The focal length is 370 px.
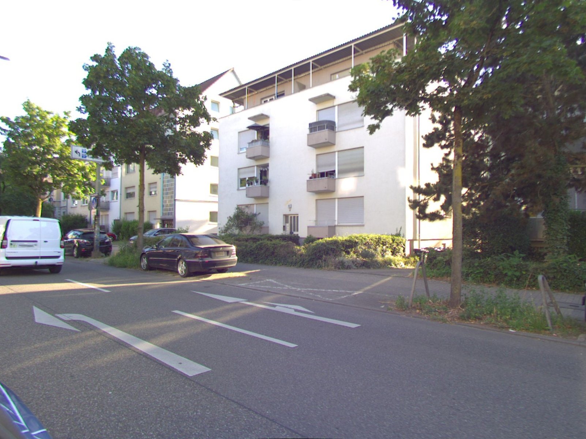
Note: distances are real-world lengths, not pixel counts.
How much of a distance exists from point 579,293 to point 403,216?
36.4ft

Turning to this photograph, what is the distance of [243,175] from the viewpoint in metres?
28.3

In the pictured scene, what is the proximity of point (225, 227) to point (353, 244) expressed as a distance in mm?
13909

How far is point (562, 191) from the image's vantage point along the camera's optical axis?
33.3 ft

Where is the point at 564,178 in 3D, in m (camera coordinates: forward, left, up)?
(9.02, -6.78, 1.00)

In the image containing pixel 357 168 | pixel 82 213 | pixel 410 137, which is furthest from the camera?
pixel 82 213

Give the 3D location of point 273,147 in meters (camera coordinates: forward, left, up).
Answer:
(25.96, 1.38, 4.97)

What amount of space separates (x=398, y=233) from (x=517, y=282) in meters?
10.00

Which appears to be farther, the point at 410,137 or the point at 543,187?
the point at 410,137

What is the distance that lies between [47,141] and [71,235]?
17.9 meters

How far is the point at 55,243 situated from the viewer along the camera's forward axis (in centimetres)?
1110

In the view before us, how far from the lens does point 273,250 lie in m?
15.5

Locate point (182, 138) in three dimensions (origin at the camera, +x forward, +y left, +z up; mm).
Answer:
(14002, 4190, 2987)

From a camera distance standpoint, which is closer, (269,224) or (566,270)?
(566,270)

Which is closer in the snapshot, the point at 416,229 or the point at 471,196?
the point at 471,196

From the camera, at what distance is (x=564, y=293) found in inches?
327

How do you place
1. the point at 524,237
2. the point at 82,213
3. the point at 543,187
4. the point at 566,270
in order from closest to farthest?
1. the point at 566,270
2. the point at 543,187
3. the point at 524,237
4. the point at 82,213

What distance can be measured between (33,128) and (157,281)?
2221 centimetres

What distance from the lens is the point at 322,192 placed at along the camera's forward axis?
22859mm

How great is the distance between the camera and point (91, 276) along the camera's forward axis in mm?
11472

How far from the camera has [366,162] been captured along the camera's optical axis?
818 inches

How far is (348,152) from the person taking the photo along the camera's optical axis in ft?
71.2

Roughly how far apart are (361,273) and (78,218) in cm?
4610
